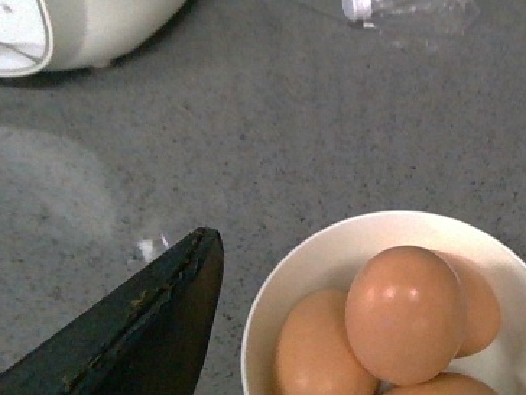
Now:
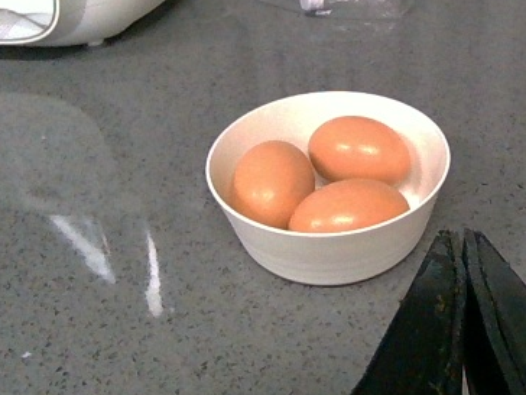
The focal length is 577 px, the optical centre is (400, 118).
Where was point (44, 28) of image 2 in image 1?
[36, 61]
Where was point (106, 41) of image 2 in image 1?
[113, 62]
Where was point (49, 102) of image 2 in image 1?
[45, 160]
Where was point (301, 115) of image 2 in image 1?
[359, 245]
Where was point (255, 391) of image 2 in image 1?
out of view
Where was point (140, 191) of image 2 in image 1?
hidden
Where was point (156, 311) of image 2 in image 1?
out of view
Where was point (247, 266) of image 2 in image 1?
out of view
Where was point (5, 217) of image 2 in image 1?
out of view
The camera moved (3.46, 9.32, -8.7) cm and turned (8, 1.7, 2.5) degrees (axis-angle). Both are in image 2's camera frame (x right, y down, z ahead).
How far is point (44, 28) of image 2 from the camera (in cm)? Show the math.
Match in image 1: (36, 61)
Lens distortion: small
Without the rotation = (36, 61) rotated by (-8, -1.7, -2.5) degrees = (12, 158)
Shift in y = 158 - 28 = 130 px
Pixels from centre = 158 - 118 = 40 px
Depth = (focal length * move down - pixels from centre * move ahead) / shift = (577 * 9.32 - 40 * (-8.7)) / 130 = (5377.64 - (-348)) / 130 = 5725.64 / 130 = 44.0 cm
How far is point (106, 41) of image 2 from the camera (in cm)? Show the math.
Match in image 1: (113, 62)
Lens distortion: small
Without the rotation = (113, 62) rotated by (-8, -1.7, -2.5) degrees = (92, 156)
Shift in y = 156 - 41 = 115 px
Pixels from centre = 156 - 118 = 38 px
Depth = (focal length * move down - pixels from centre * move ahead) / shift = (577 * 9.32 - 38 * (-8.7)) / 115 = (5377.64 - (-330.6)) / 115 = 5708.24 / 115 = 49.6 cm
